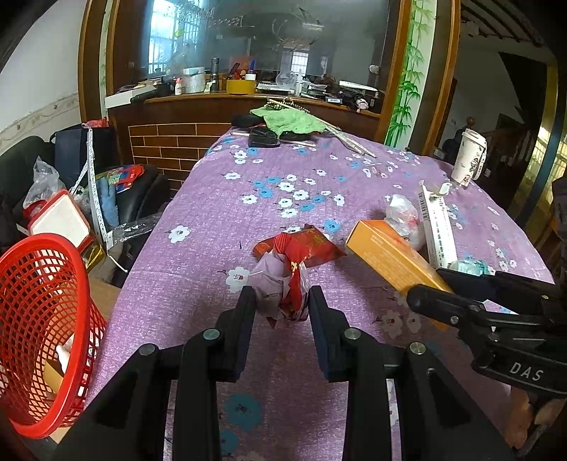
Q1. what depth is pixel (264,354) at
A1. 135 millimeters.

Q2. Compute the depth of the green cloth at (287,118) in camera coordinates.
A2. 452 millimeters.

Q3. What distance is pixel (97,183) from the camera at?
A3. 616 millimeters.

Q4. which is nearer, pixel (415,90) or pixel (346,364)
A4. Pixel (346,364).

